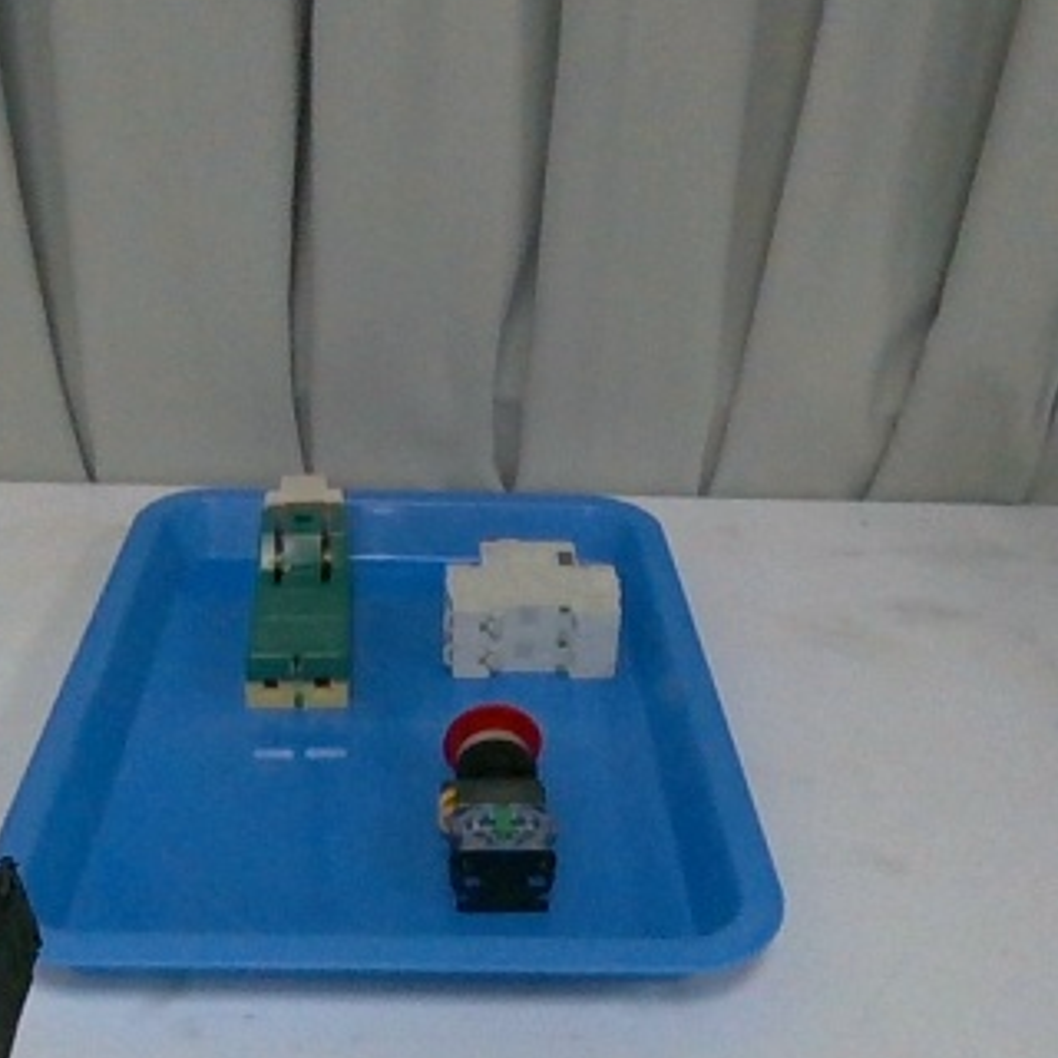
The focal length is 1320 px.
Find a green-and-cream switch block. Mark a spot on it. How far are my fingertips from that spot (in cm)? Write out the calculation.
Where the fingertips would meet: pixel (541, 879), depth ~ 10.2 cm
Green-and-cream switch block: pixel (305, 596), depth ~ 59.1 cm
Ahead = object depth - fingertip depth = 59.1 - 10.2 = 48.9 cm
Right of the fingertips ~ -6.2 cm
Down from the fingertips ~ -2.3 cm
Total distance = sqrt(ahead**2 + right**2 + down**2) = sqrt(48.9**2 + (-6.2)**2 + (-2.3)**2) = 49.3 cm
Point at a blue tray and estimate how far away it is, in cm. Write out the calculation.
Pixel: (150, 831)
Opposite edges: (50, 722), (731, 738)
Apparent span = sqrt((731 - 50)**2 + (738 - 722)**2) = 681 px
True span ~ 25.8 cm
Distance from the camera = focal length * true span / apparent span = 1320 * 25.8 / 681 = 50.0 cm
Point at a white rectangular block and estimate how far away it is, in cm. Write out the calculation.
Pixel: (527, 616)
Opposite edges: (446, 607), (618, 611)
Apparent span = sqrt((618 - 446)**2 + (611 - 607)**2) = 172 px
True span ~ 7.5 cm
Distance from the camera = focal length * true span / apparent span = 1320 * 7.5 / 172 = 57.6 cm
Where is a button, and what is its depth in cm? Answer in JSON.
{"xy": [500, 811], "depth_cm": 46.1}
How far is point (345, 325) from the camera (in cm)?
66.7
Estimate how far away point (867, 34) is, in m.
0.588
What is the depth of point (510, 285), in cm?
65.7
